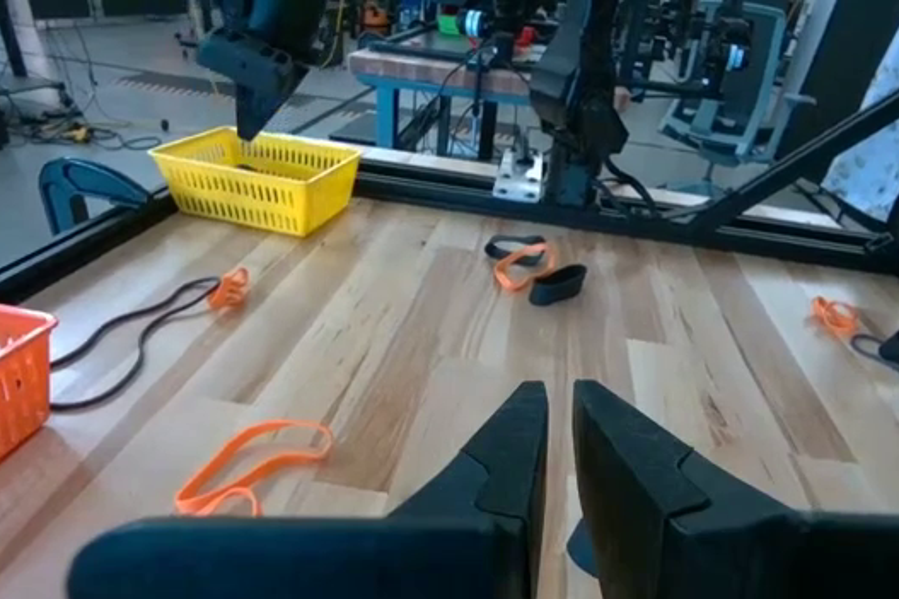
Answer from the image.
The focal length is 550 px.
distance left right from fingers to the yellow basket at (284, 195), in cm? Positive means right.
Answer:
-20.2
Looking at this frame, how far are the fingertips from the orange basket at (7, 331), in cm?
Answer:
29.3
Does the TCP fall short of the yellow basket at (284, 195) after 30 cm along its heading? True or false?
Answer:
True
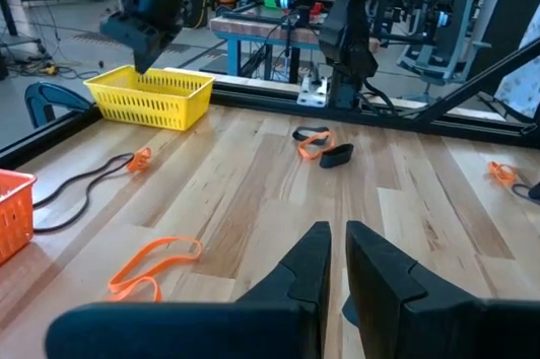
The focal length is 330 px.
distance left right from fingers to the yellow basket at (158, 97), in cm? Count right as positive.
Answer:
-22.0
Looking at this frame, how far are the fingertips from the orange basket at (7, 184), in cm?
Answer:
29.1
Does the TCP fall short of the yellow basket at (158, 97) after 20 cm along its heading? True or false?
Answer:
True
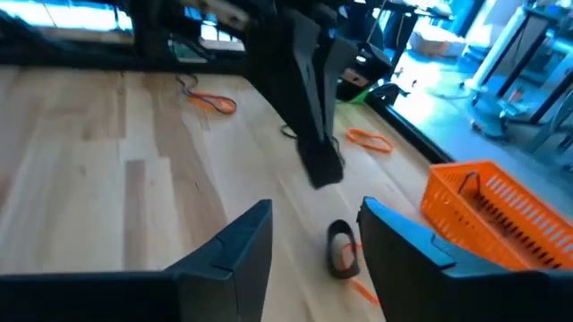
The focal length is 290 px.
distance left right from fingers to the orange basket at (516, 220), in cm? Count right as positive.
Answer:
25.0
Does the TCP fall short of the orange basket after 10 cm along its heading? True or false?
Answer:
True
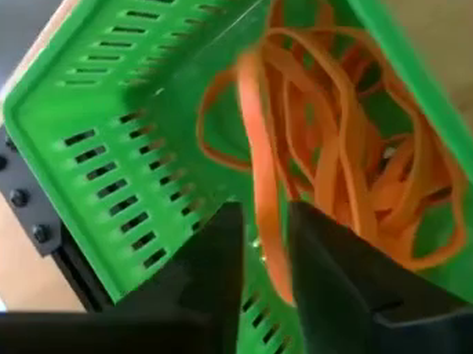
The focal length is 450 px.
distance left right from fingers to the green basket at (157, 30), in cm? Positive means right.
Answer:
-3.2
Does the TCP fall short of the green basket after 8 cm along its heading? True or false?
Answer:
False
